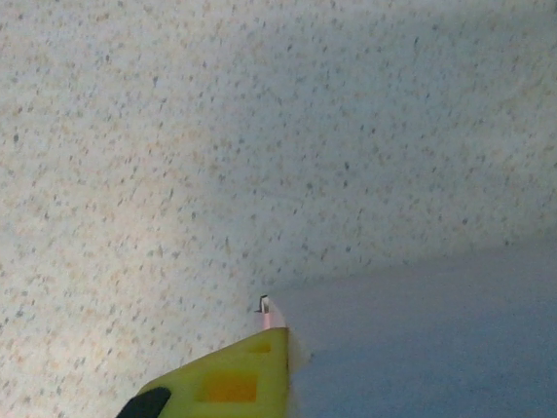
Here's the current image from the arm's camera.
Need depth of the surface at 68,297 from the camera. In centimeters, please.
Depth: 22.2 cm.
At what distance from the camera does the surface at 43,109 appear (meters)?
Approximately 0.249 m.
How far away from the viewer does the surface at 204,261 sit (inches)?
About 8.9 in.
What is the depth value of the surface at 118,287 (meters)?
Close to 0.223 m.
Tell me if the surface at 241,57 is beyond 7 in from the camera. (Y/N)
Y
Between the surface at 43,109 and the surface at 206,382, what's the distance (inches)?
It's about 9.8 in.
